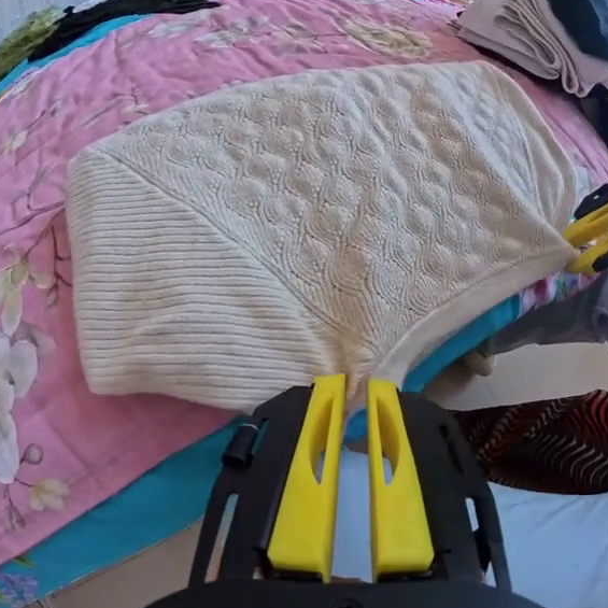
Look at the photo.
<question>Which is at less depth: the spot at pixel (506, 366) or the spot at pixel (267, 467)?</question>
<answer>Closer: the spot at pixel (267, 467)</answer>
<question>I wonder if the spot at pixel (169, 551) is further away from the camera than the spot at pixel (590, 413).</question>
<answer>yes</answer>
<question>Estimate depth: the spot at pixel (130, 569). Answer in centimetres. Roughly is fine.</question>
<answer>Approximately 58 centimeters.</answer>
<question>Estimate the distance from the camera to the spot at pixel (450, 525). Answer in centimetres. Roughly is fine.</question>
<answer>Approximately 5 centimeters.</answer>
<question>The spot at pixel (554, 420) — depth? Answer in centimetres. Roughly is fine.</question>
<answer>The spot at pixel (554, 420) sits about 33 centimeters away.</answer>
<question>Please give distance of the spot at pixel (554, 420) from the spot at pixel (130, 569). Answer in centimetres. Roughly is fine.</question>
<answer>They're about 112 centimeters apart.</answer>
